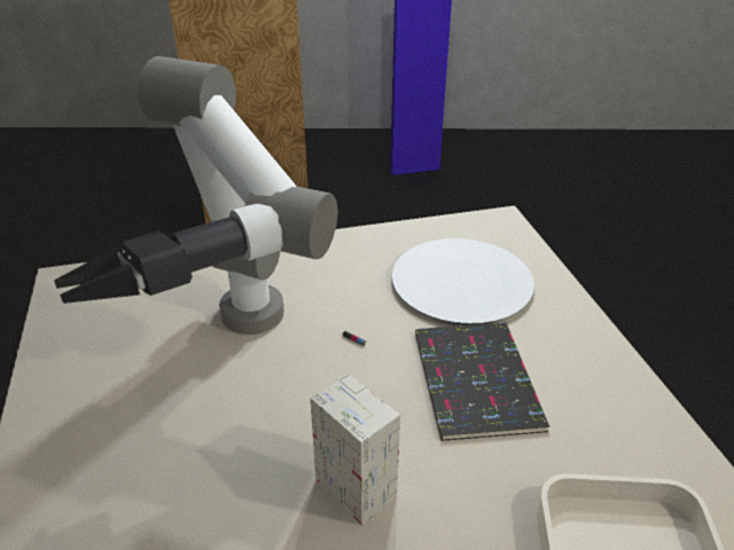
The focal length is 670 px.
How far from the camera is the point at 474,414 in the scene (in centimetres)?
99.8

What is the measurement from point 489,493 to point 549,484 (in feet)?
0.277

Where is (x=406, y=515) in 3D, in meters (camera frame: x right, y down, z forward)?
(0.052, 0.314, 0.874)

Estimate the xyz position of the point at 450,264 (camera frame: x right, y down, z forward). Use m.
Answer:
(0.164, -0.022, 1.322)

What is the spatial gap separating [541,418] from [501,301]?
0.280m

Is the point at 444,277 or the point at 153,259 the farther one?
the point at 444,277

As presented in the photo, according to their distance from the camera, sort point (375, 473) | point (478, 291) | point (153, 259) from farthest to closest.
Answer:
point (478, 291), point (375, 473), point (153, 259)

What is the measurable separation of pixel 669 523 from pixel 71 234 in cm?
246.1

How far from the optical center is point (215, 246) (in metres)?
0.786

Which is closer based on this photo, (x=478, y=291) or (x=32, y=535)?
(x=32, y=535)

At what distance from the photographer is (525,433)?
3.222 ft

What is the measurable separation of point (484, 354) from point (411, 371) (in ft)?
0.412

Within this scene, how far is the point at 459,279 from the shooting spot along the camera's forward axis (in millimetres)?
1282

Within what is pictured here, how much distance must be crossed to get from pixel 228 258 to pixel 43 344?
0.527m

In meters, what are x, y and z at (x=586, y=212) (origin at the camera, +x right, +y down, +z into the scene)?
(0.929, -0.264, 2.830)

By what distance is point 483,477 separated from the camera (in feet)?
3.023

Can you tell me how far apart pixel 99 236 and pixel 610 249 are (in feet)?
6.635

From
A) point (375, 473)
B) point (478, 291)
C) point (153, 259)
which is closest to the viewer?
point (153, 259)

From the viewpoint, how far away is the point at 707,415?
1.925 m

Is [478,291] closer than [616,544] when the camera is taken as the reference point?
No

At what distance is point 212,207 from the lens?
0.999 m

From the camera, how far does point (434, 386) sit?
3.422 feet

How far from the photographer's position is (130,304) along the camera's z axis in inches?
48.25
